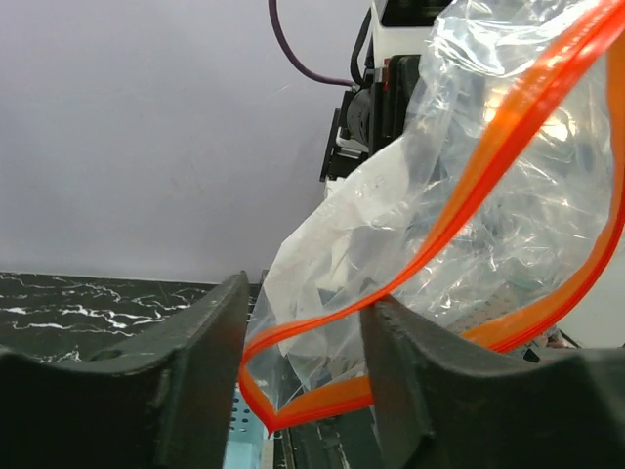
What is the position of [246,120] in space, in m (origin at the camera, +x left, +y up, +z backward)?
(0.109, 0.216, -0.710)

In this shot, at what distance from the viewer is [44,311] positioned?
0.621 m

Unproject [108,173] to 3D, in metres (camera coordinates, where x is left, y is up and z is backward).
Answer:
(0.364, 0.118, -0.705)

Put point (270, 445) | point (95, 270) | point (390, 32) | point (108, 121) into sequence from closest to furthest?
point (390, 32) < point (270, 445) < point (108, 121) < point (95, 270)

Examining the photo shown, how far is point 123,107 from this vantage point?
0.662 meters

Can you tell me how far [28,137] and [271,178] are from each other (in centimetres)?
43.2

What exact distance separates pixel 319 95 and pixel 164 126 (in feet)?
0.950

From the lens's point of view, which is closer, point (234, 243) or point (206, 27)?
point (206, 27)

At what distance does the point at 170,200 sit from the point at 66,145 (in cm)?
19.9

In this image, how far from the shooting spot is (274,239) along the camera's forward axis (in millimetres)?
832

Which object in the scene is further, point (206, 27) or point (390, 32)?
point (206, 27)

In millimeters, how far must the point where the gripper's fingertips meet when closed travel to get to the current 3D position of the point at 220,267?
709

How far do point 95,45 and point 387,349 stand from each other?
2.378 ft

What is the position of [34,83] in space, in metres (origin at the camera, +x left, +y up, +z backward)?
(0.447, 0.254, -0.624)

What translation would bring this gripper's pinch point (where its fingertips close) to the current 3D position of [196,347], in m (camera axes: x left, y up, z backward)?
(0.022, -0.005, 0.065)

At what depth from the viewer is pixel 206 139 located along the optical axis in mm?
711

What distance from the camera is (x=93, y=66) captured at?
24.70 inches

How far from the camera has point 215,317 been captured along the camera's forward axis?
0.096m

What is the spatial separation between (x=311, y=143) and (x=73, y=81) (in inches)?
16.63

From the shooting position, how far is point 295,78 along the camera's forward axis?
27.26 inches

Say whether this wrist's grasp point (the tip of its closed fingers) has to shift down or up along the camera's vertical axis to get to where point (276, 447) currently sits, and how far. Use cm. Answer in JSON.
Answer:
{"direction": "down", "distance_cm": 25.0}

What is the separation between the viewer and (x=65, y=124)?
0.658 metres

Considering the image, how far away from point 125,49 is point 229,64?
168 millimetres

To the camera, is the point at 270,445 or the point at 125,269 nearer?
the point at 270,445

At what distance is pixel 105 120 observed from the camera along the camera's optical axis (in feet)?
2.185

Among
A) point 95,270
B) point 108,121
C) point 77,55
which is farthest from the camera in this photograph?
point 95,270

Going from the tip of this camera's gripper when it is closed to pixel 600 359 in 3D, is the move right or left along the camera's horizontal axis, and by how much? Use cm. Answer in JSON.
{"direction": "right", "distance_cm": 2.8}
